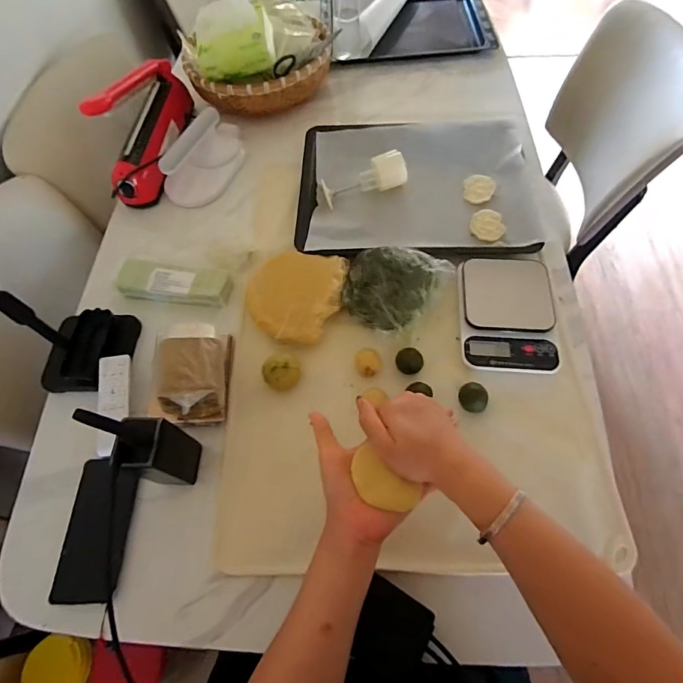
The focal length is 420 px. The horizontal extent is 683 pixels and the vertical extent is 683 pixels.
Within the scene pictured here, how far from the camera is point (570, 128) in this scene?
1.02m

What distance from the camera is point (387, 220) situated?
0.71 m

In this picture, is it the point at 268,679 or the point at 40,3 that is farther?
the point at 40,3

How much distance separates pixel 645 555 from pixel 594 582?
1082mm

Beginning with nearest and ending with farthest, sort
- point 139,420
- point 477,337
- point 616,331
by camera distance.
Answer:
point 139,420 < point 477,337 < point 616,331

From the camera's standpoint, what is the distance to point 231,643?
1.538 ft

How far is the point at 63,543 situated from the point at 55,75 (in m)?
0.81

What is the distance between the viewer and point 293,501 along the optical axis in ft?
1.76

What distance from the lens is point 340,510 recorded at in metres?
0.41

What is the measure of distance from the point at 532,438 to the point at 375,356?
229 mm

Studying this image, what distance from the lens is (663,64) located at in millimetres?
809

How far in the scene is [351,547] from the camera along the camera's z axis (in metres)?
0.40

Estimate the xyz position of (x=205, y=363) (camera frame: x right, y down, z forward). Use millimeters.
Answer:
(-169, 28, 522)

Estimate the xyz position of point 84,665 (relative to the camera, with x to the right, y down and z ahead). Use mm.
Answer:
(-364, 457, 603)

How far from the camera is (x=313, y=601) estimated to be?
1.276 ft

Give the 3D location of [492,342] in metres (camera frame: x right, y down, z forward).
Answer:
(0.209, 0.001, 0.588)

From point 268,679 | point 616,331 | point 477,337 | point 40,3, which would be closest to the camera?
point 268,679

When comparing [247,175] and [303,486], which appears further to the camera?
[247,175]

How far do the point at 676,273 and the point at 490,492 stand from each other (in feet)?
5.11

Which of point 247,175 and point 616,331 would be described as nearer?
point 247,175

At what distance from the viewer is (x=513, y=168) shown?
2.343 feet

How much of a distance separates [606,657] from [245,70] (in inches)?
36.22

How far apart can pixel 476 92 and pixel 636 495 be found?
1.14m
